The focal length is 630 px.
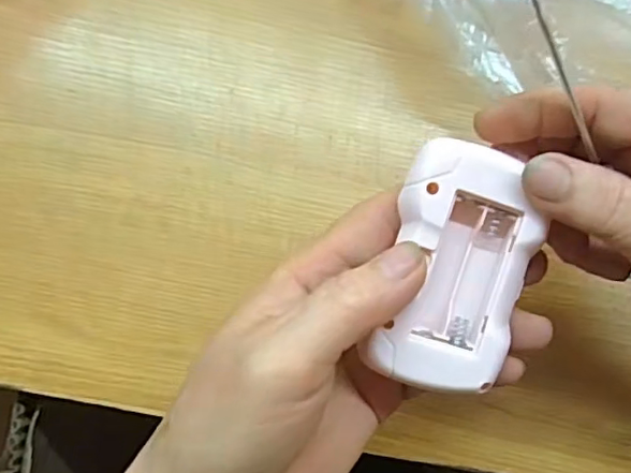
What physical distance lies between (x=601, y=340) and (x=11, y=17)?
336 millimetres

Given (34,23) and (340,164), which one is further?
(34,23)

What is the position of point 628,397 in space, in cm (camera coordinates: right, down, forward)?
(15.4, 8.0, 28.1)

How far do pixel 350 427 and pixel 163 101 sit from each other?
19.5cm

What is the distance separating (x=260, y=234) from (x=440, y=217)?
13.5 cm

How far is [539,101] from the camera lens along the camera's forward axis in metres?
0.204

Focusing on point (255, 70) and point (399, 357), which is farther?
point (255, 70)

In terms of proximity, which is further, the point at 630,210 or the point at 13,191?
the point at 13,191

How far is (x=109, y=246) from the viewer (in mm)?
328

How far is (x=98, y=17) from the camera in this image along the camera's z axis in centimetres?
35.5

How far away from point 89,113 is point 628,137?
0.849 feet

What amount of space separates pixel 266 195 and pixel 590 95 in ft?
0.567

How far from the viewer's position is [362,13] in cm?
34.2

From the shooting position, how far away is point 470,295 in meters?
0.218

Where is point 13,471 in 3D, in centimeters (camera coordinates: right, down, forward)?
(-14.0, 11.4, 33.7)

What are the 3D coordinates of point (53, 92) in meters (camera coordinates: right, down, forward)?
(-0.123, -0.069, 0.349)

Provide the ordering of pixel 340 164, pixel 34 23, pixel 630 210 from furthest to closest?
pixel 34 23 > pixel 340 164 > pixel 630 210

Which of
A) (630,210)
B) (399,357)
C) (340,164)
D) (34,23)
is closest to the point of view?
(630,210)

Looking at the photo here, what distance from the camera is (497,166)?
206mm

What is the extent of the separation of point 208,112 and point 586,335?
0.219 m

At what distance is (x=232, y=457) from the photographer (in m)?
0.188

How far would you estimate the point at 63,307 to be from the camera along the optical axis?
1.063 ft

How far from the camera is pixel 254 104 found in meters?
0.334
